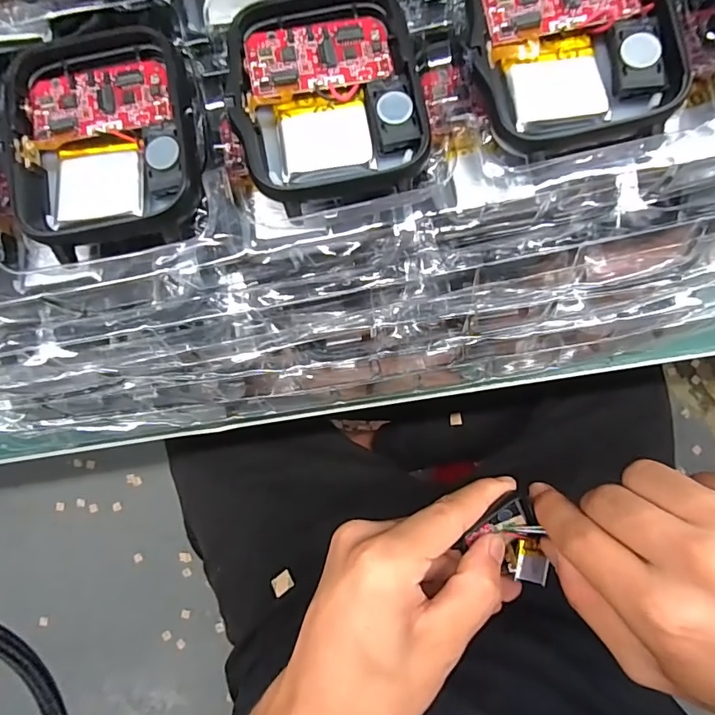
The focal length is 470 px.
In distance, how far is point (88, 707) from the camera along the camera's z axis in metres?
0.89

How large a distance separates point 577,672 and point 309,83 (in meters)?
0.35

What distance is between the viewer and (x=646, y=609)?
173mm

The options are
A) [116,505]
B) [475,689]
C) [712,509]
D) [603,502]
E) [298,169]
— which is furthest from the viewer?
[116,505]

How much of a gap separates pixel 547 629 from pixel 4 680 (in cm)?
104.9

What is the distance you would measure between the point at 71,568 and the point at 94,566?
3.9 cm

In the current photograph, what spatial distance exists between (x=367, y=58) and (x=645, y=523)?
0.20 metres

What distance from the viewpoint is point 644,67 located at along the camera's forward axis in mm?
87

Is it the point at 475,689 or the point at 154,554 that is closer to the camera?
the point at 475,689

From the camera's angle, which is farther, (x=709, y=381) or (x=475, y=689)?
(x=709, y=381)

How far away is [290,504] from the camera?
1.394 feet

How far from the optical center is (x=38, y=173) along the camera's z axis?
0.323 feet

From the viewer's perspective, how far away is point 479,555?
0.23m

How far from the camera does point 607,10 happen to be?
0.09 metres

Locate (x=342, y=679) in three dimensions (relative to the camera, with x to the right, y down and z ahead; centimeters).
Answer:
(-0.6, 13.5, 20.3)

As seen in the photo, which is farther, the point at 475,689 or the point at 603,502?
the point at 475,689

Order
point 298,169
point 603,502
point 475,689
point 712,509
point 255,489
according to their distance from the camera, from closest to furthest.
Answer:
point 298,169 < point 712,509 < point 603,502 < point 475,689 < point 255,489

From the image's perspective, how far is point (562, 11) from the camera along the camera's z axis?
0.296 ft

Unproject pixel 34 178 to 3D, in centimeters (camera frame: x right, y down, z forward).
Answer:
(-6.8, -3.8, 9.8)

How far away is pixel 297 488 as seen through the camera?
42.8cm

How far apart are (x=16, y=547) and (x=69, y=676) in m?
0.25

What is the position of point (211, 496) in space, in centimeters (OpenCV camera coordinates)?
(-13.4, 12.5, 43.4)

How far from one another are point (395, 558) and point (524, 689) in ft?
0.55
